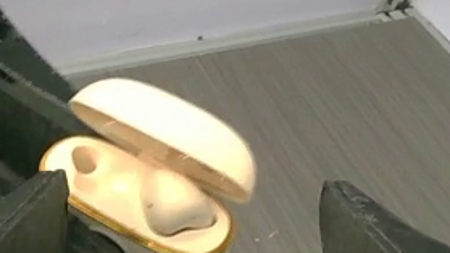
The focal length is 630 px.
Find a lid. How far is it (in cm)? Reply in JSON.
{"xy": [141, 118], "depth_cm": 15.2}
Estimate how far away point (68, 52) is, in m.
0.746
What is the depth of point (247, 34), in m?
0.790
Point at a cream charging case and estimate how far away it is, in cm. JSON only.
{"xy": [155, 182], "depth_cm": 15.3}
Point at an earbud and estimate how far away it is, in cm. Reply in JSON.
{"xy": [176, 207], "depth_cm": 15.0}
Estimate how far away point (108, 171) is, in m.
0.161
